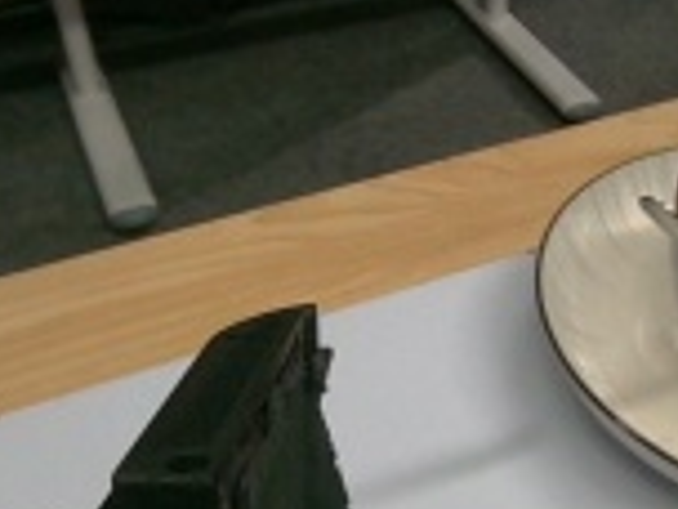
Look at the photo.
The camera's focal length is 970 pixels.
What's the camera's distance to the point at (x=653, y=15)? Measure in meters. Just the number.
1.95
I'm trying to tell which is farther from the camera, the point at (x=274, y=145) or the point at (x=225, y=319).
point at (x=274, y=145)
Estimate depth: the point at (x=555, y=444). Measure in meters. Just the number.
0.30
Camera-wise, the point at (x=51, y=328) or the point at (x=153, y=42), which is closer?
point at (x=51, y=328)
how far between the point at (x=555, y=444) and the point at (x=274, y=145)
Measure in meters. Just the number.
1.38
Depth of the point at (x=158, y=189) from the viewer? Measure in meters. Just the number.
1.56
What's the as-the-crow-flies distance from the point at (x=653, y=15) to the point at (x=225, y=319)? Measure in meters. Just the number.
1.79
